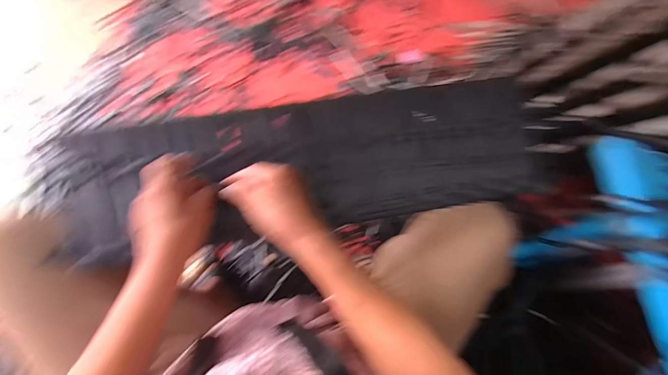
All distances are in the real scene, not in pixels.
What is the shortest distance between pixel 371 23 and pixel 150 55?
2.811 feet

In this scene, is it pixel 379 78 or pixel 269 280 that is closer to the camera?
pixel 269 280

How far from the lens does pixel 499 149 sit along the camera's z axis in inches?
18.63

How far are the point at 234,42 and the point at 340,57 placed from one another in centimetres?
41.1

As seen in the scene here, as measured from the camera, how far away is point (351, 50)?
3.843ft

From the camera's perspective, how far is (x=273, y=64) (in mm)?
1143

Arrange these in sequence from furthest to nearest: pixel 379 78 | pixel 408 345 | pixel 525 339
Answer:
pixel 379 78, pixel 525 339, pixel 408 345

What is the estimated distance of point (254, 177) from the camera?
37.5 cm

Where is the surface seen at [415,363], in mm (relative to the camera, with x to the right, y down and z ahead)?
(80, 173, 298)

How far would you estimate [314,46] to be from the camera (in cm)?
118.2

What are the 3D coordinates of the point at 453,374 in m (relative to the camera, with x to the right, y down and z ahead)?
(0.113, 0.177, 0.288)

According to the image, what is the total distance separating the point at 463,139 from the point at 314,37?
3.080 ft

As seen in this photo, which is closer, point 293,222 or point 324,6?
point 293,222

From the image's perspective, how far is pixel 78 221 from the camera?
396 millimetres

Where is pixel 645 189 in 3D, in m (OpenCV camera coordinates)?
(0.462, 0.003, 0.451)

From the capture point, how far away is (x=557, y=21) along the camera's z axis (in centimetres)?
74.5

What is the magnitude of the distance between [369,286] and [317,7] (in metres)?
1.282

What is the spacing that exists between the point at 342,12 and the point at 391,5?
8.27 inches

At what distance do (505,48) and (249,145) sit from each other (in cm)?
86.1

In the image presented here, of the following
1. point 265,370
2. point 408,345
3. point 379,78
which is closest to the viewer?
point 265,370

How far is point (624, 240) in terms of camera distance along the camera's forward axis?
17.48 inches

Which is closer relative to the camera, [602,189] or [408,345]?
[408,345]

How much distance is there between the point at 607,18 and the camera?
66.3 cm
